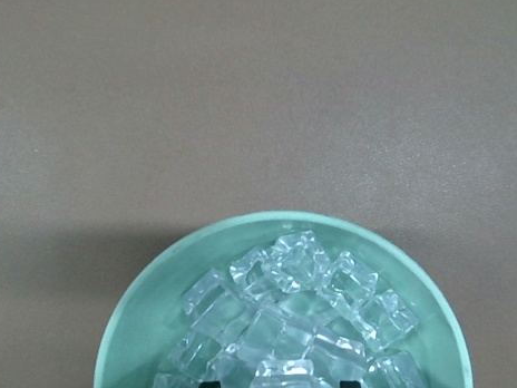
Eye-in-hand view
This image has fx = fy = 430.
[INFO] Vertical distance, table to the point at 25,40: 0.0 in
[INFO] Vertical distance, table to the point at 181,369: 0.9 in
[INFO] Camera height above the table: 7.8 in
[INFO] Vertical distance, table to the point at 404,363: 1.1 in
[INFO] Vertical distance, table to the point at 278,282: 0.9 in
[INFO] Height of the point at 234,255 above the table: 1.0 in
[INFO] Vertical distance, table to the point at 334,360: 1.0 in
